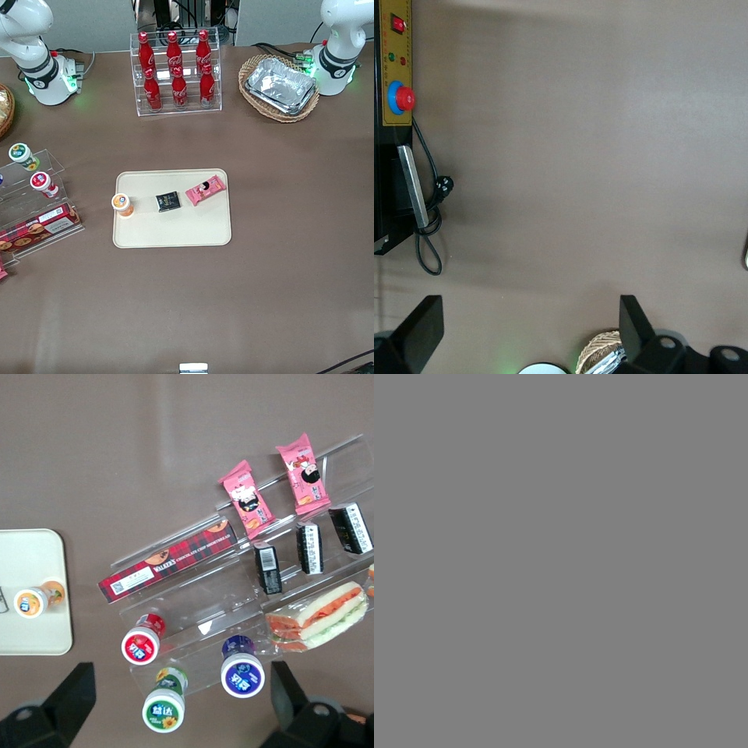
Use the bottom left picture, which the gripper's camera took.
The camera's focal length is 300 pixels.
Is the gripper going to be short of the small capped bottles located at (x=182, y=686) even after moving 50 cm in the direction it points?
A) Yes
B) No
Answer:
B
wrist camera: gripper needs up or down to point at the small capped bottles located at (x=182, y=686)?
A) up
B) down
Answer:
B
Tell me the sideways offset of the small capped bottles located at (x=182, y=686) relative to the end effector.
A) left: 2.5 cm
B) right: 2.5 cm
Answer:
A
